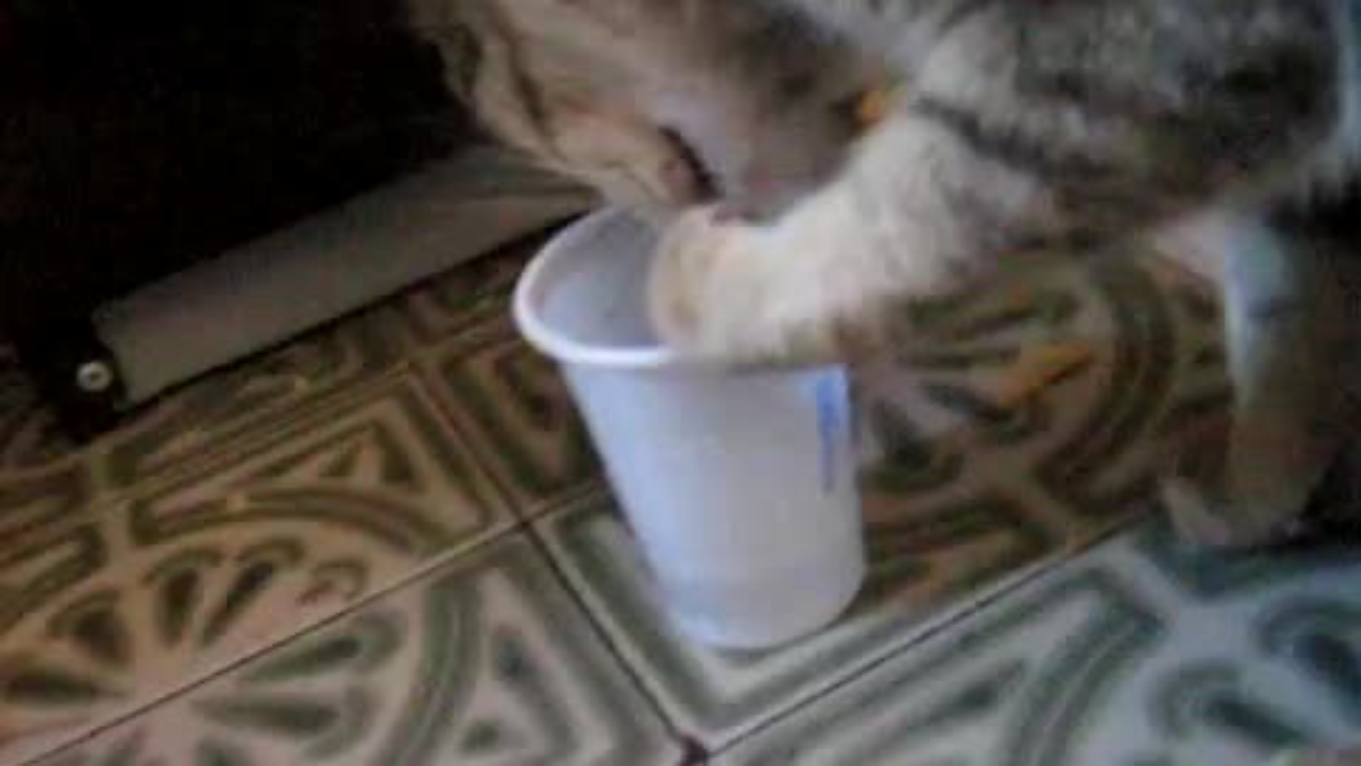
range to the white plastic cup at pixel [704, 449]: 729 mm
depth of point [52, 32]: 833 mm
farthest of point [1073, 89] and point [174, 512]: Point [174, 512]
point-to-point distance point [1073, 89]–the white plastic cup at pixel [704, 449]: 152 mm
